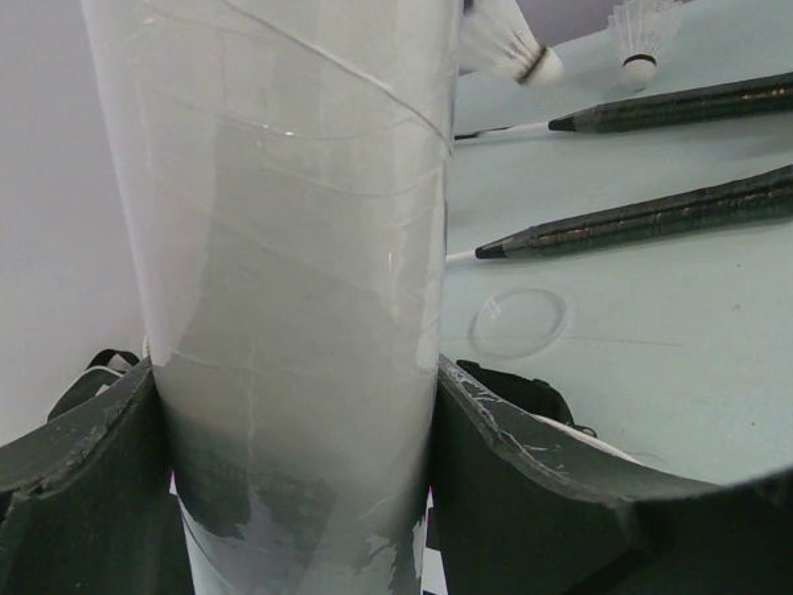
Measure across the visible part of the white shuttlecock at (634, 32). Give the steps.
True span ≈ 5.6 cm
Edge pixels: (608, 18), (664, 48)
Span in the image = √((664 − 608)² + (48 − 18)²) = 64 px
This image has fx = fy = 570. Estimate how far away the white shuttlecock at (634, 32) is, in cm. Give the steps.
Distance from the camera = focal length × true span / span in the image = 570 × 5.6 / 64 = 49.9 cm
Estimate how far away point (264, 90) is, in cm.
7.4
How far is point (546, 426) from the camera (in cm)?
9.5
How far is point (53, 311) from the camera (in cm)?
69.2
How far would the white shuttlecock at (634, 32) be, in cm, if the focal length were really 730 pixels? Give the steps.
Distance from the camera = focal length × true span / span in the image = 730 × 5.6 / 64 = 63.9 cm
